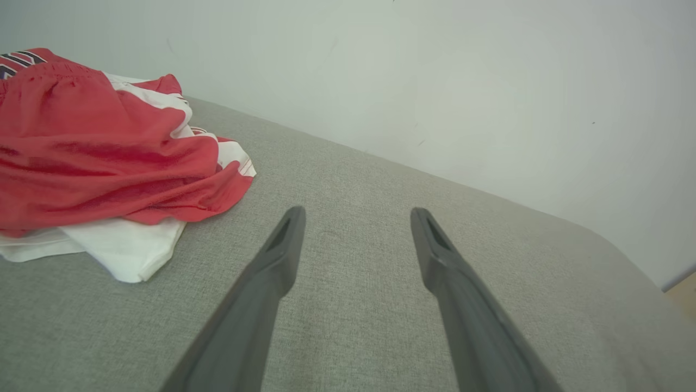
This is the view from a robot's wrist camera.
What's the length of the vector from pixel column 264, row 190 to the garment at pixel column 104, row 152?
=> 0.13 m or so.
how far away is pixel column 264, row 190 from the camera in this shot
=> Close to 0.28 m.
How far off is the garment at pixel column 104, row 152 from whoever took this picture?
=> 0.17 m or so.
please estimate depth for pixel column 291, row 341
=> Pixel column 291, row 341 sits about 0.18 m away.
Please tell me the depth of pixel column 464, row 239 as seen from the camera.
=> Roughly 0.33 m.
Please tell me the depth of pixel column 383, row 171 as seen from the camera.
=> I'd say 0.41 m.
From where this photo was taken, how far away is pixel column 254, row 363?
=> I'd say 0.06 m.
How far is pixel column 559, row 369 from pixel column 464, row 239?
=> Straight line: 0.16 m.
